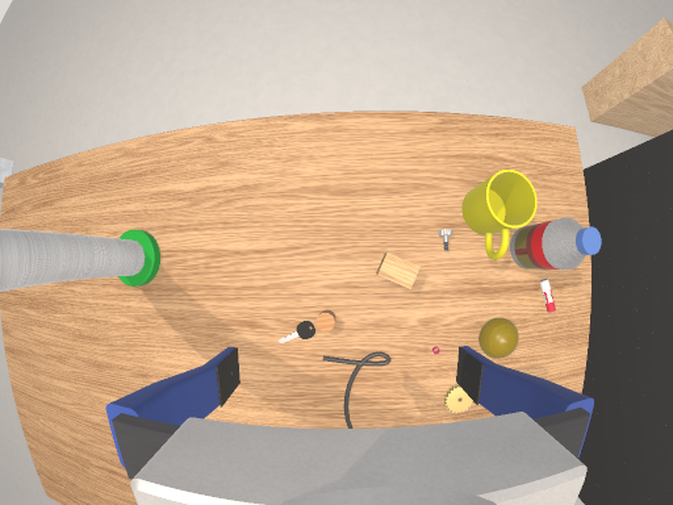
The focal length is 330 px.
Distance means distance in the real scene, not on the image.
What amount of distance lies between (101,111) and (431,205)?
2.057 metres

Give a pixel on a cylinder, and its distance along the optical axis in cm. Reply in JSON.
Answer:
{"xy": [326, 320], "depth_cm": 40.9}

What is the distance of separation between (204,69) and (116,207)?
1.388 metres

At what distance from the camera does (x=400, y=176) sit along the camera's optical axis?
17.24 inches

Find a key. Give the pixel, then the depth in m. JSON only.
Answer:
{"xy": [301, 332], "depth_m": 0.435}

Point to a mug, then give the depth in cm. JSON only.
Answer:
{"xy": [505, 203], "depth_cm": 41.8}

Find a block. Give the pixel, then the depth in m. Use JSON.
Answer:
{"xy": [397, 270], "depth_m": 0.395}

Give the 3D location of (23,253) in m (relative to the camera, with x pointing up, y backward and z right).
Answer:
(-0.001, -0.187, -0.270)

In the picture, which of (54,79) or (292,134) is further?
(54,79)

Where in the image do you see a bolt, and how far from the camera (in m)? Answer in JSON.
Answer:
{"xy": [444, 238], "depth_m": 0.418}

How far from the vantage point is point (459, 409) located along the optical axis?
1.346 ft

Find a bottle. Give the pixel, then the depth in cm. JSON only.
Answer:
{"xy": [554, 245], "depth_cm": 31.4}

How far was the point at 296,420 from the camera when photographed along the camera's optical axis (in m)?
0.433

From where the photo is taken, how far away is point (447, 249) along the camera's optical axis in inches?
16.47

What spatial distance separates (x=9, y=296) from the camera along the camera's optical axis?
0.480 m

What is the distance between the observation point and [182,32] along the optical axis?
4.868 ft

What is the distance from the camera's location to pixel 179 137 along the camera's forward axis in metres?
0.461

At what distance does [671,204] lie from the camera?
0.381 m

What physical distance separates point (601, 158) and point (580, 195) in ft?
4.742

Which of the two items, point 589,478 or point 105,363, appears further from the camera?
point 589,478

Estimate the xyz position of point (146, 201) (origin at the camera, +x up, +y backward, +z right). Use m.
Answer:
(0.082, -0.460, -0.307)

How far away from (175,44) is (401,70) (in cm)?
131.7

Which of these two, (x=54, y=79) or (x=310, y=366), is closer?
(x=310, y=366)
